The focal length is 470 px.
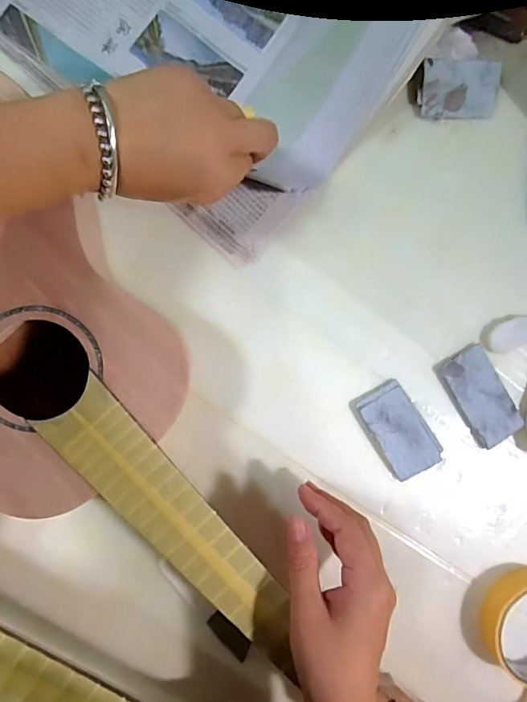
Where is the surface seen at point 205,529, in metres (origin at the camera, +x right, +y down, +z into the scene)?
(-0.037, 0.113, 0.295)

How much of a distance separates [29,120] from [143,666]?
37.9 cm

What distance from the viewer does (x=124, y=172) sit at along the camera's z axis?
260mm

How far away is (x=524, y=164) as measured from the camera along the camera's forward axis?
1.291 ft

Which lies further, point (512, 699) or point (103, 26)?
point (512, 699)

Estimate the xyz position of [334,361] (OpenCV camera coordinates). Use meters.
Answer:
(0.057, 0.008, 0.372)

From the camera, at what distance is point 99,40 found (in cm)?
34.1

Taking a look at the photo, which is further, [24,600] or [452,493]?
[452,493]

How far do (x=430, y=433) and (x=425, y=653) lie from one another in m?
0.179

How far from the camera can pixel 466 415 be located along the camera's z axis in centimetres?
38.1

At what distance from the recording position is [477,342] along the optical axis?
38.6 cm

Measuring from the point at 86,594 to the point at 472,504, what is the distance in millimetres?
314

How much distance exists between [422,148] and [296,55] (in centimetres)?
12.4

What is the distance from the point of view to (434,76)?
0.368m

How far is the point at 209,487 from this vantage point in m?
0.359

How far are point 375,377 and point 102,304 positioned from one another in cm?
21.7

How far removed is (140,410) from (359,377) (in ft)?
0.580

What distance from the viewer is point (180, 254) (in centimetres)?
34.9

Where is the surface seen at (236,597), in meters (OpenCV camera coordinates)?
(-0.017, 0.159, 0.301)

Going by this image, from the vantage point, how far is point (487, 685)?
386 mm

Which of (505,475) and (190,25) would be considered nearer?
(190,25)
